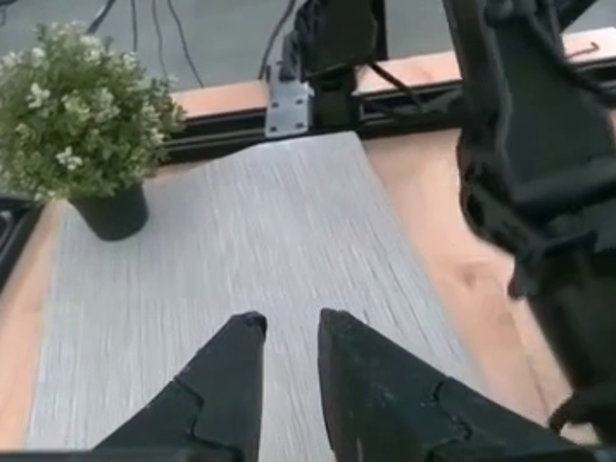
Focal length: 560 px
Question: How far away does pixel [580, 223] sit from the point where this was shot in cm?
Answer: Pixel [580, 223] sits about 26.7 cm away.

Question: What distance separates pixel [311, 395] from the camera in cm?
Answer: Approximately 42.3 cm.

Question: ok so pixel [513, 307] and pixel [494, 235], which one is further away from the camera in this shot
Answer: Pixel [513, 307] is more distant.

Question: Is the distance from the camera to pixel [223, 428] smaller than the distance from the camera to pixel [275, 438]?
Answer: Yes.

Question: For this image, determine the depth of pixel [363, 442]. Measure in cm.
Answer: That's 8.0 cm.

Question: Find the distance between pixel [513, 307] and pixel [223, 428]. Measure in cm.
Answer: That's roughly 43.3 cm.

